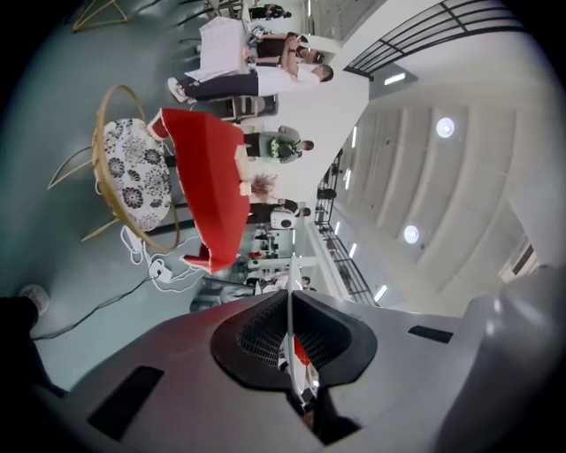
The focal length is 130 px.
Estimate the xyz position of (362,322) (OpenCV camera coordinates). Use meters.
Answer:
(0.039, 0.050, 0.055)

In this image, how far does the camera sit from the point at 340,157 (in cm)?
537.2

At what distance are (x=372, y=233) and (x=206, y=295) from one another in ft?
20.349

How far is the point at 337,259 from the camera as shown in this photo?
473.8 cm

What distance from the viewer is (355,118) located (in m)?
2.889

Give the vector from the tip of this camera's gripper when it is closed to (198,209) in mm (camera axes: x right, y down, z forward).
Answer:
(-373, -123, 389)

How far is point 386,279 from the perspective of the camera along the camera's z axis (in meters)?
3.753

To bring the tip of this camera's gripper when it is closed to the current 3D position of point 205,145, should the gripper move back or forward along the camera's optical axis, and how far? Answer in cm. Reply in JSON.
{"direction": "forward", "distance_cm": 27.6}

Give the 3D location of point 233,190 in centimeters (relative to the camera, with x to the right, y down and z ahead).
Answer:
(-30.0, -20.1, 71.7)

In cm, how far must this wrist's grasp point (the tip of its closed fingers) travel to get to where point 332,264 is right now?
436.8

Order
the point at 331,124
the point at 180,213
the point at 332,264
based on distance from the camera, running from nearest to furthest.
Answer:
the point at 180,213, the point at 331,124, the point at 332,264

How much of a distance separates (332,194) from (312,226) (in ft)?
5.431

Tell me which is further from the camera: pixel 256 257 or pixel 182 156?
pixel 256 257

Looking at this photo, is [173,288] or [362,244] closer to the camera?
[173,288]

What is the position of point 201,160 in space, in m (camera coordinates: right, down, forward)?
(-0.304, -0.235, 0.406)

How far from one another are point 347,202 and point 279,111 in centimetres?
529.3

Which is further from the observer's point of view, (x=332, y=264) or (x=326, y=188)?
(x=326, y=188)

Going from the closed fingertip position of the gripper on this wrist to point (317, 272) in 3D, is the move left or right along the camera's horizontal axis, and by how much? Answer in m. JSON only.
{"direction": "right", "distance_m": 1.023}

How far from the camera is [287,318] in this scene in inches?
3.81

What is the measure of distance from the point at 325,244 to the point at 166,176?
4.932 metres

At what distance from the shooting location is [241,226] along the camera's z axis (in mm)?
909

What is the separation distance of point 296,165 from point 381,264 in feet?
14.770

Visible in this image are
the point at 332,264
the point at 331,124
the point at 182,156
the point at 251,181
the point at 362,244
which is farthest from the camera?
the point at 362,244

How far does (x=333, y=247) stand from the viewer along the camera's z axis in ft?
17.377

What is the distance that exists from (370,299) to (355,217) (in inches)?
156.13

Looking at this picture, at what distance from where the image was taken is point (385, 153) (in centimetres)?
436.1

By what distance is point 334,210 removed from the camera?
6783 millimetres
